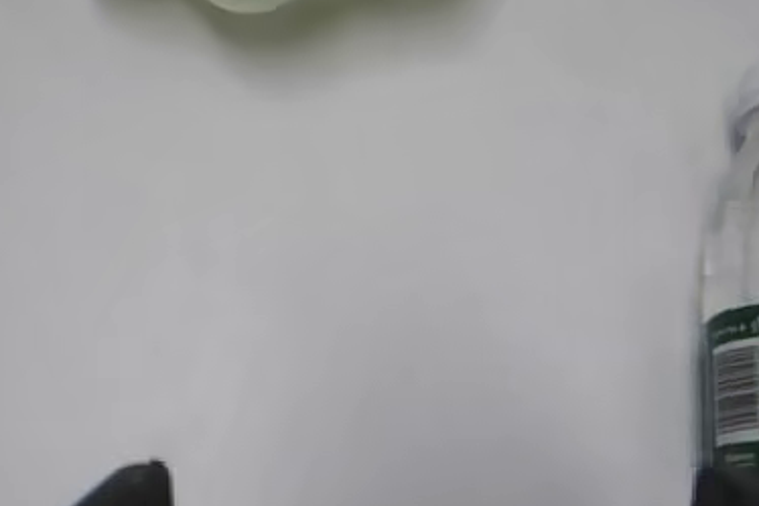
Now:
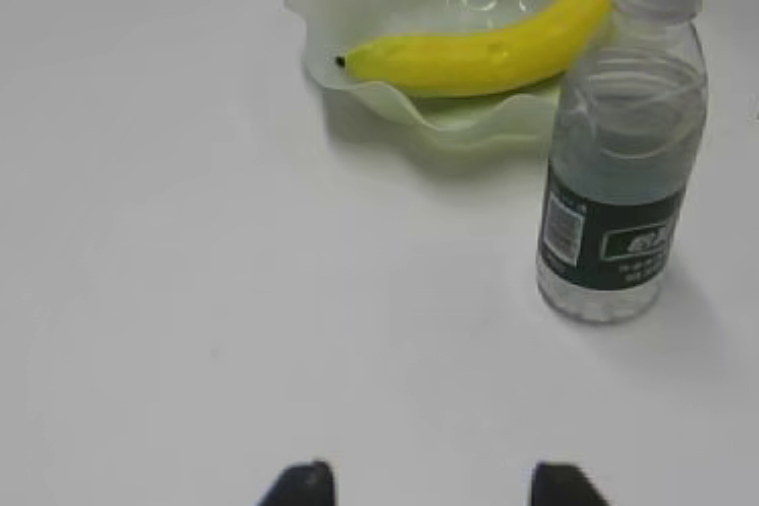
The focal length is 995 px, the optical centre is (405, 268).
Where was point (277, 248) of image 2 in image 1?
[40, 184]
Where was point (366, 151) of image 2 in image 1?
[150, 8]
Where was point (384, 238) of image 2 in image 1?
[186, 156]
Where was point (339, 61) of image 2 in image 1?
out of view
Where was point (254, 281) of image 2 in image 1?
[15, 240]
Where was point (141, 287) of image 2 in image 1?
out of view
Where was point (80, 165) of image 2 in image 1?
out of view
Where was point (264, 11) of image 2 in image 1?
out of view
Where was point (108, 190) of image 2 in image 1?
out of view
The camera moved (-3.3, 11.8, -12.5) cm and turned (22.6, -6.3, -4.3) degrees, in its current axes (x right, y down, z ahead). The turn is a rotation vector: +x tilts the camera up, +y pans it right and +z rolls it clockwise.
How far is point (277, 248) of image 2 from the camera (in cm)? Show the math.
Match in image 1: (40, 184)
Lens distortion: small
Corrected for the turn = (40, 184) rotated by (-22.6, 6.3, 4.3) degrees = (141, 559)
Disparity in y = 559 − 248 = 311 px
Pixels from centre = 559 − 268 = 291 px
Depth = (focal length × move down − pixels from centre × move ahead) / disparity = (995 × 11.8 − 291 × (-12.5)) / 311 = (11741 − (-3637.5)) / 311 = 15378.5 / 311 = 49.4 cm
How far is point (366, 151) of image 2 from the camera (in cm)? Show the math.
Match in image 1: (150, 8)
Lens distortion: small
Corrected for the turn = (150, 8) rotated by (-22.6, 6.3, 4.3) degrees = (275, 395)
Disparity in y = 395 − 151 = 244 px
Pixels from centre = 395 − 268 = 127 px
Depth = (focal length × move down − pixels from centre × move ahead) / disparity = (995 × 11.8 − 127 × (-12.5)) / 244 = (11741 − (-1587.5)) / 244 = 13328.5 / 244 = 54.6 cm
